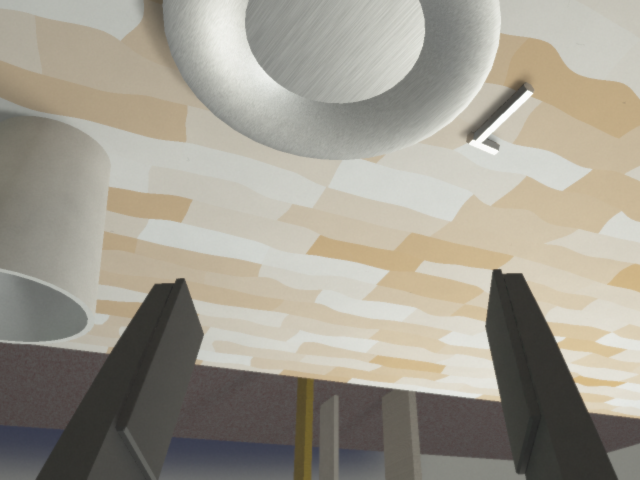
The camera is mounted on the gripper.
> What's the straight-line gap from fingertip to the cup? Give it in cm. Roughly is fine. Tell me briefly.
Close to 19 centimeters.
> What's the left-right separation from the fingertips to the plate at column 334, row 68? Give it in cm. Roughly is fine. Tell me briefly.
From here, 1 centimeter to the left.
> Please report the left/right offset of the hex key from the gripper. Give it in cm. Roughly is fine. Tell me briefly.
Estimate: 7 centimeters to the right.
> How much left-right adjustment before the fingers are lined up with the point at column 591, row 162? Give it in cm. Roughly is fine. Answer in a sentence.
That's 14 centimeters to the right.
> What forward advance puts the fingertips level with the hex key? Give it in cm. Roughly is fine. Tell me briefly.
18 centimeters.
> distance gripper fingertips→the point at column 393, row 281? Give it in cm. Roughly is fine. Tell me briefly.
Something like 33 centimeters.
